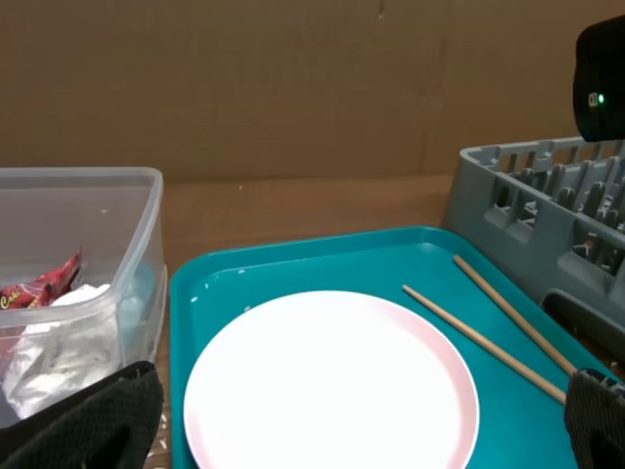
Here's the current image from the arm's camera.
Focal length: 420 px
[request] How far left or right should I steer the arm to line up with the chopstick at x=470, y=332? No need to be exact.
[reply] Right by 9 centimeters.
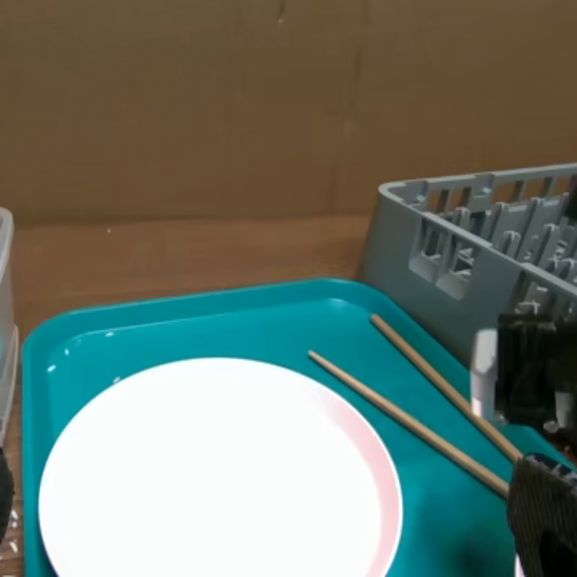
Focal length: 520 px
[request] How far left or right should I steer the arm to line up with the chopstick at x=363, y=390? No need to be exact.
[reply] Right by 7 centimeters.
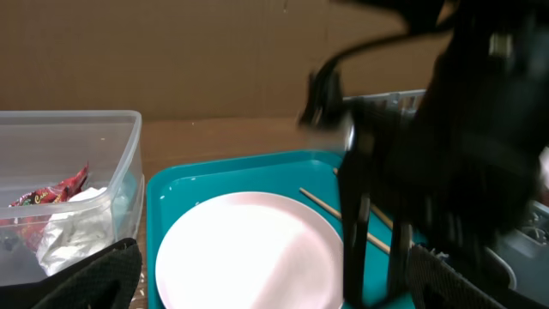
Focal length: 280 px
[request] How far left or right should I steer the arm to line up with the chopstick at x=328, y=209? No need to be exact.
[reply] Right by 7 centimeters.
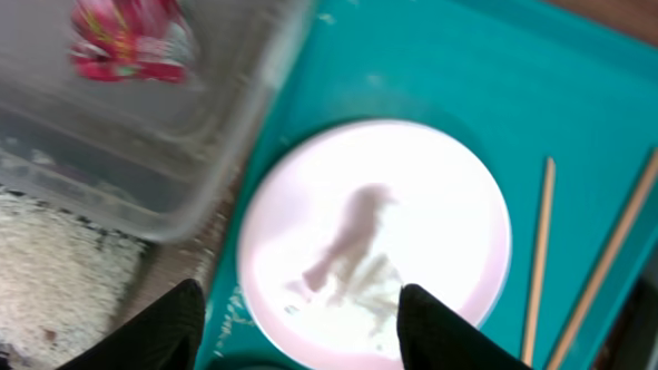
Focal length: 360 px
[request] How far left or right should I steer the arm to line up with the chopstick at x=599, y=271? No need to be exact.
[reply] Right by 23 centimeters.
